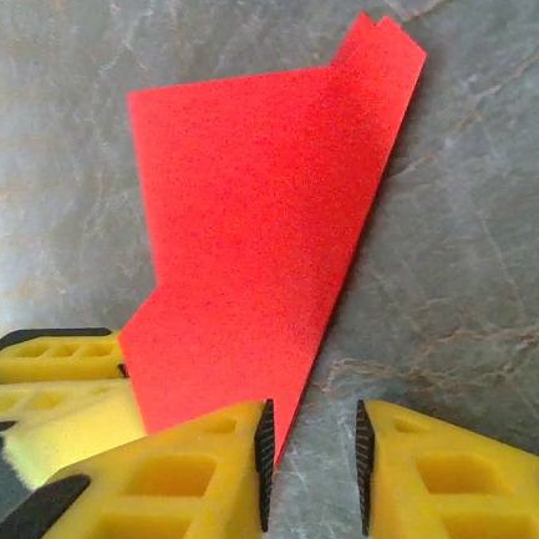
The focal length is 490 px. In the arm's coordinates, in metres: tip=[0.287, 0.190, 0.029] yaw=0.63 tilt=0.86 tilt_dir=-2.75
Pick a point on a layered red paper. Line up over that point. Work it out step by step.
Layered red paper: at (262, 167)
Where the gripper would land: (365, 397)
Offset right in the picture ~ -0.028 m
Offset up in the picture ~ 0.046 m
Picture right, in the arm's axes = (cos(yaw), sin(yaw)) = (cos(0.63), sin(0.63)) = (0.808, 0.589)
Picture up, in the arm's axes = (-sin(yaw), cos(yaw)) = (-0.589, 0.808)
Move = offset right * picture right + offset up * picture up = -0.028 * (0.808, 0.589) + 0.046 * (-0.589, 0.808) = (-0.050, 0.021) m
New position = tip + move = (0.287, 0.190) + (-0.050, 0.021) = (0.237, 0.211) m
Length of the move = sqrt((-0.050)**2 + 0.021**2) = 0.054 m
Lined up before the move (within 0.02 m)? 0.054 >= 0.02, so no
